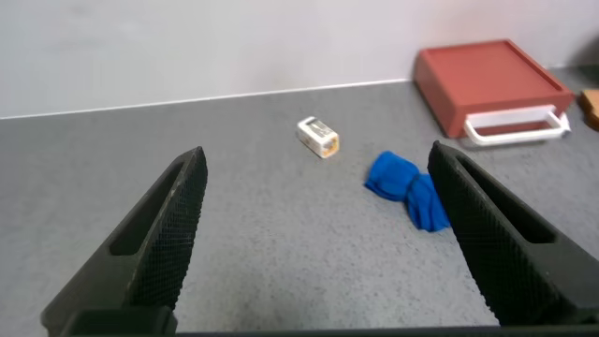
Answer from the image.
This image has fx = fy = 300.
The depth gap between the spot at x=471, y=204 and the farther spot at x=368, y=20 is 21.3 inches.
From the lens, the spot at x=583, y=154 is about 20.2 inches away.
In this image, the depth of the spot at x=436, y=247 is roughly 17.1 inches.
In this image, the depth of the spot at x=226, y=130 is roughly 26.5 inches.
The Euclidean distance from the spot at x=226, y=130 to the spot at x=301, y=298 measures 16.0 inches.
